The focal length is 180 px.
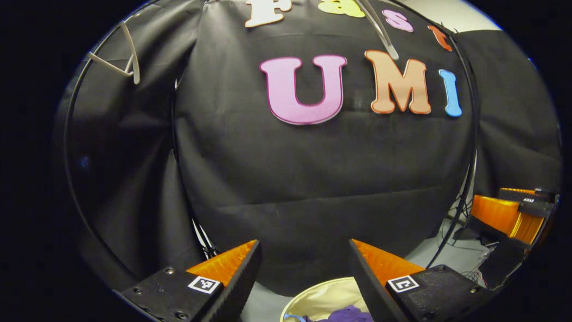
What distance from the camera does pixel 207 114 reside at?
0.503m

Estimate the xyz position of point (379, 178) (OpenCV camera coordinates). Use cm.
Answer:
(33.1, 7.0, 55.2)

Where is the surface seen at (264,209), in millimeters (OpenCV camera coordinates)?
(-76, 184, 555)

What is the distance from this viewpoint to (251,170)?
537mm

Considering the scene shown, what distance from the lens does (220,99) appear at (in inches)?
19.74

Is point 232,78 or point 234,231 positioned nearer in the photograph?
point 232,78

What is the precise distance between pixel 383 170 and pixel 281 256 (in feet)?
1.784

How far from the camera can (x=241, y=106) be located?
1.673 ft

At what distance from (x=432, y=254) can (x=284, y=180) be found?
1.240 metres

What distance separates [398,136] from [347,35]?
478 mm

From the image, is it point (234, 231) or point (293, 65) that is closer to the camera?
point (293, 65)

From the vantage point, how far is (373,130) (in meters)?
0.525

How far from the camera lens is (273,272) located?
0.619 m

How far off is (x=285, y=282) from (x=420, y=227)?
0.725 m

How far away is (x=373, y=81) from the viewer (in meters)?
0.484

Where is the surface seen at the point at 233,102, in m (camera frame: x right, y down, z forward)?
(-0.170, -0.208, 0.507)

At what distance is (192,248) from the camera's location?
18.05 inches

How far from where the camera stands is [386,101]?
0.496 m

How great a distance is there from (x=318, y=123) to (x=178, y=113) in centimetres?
47.6

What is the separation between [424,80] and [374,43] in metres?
0.263
